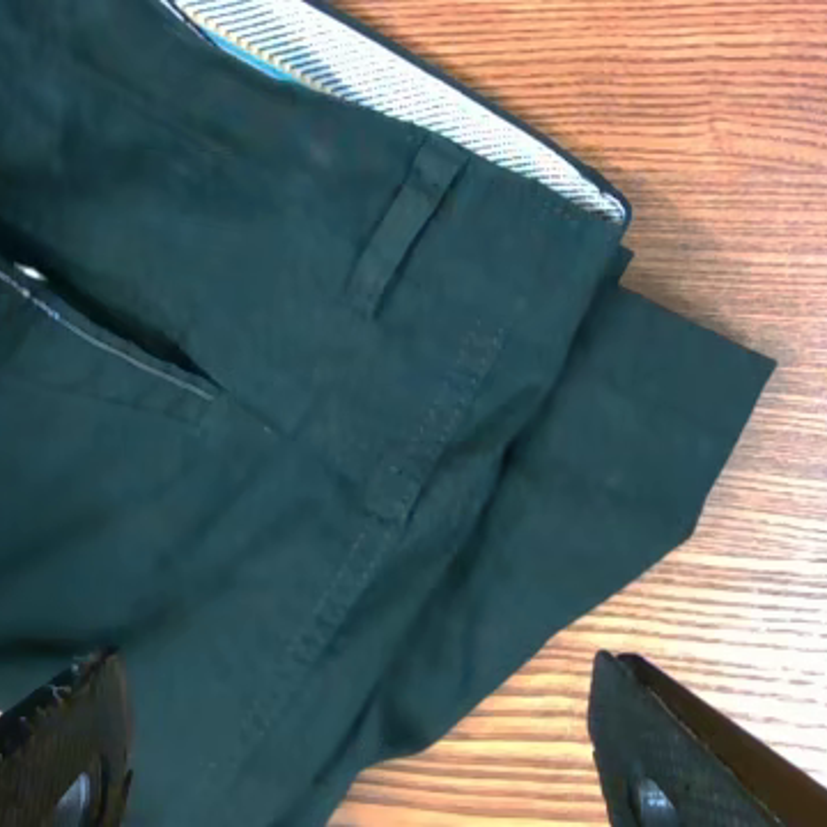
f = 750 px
Does the end effector have to travel left to line up with the black garment @ (283, 455)? Return JSON.
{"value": true}

gripper pushed 10 cm where it points... still short of the black garment @ (283, 455)? Return JSON.
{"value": true}

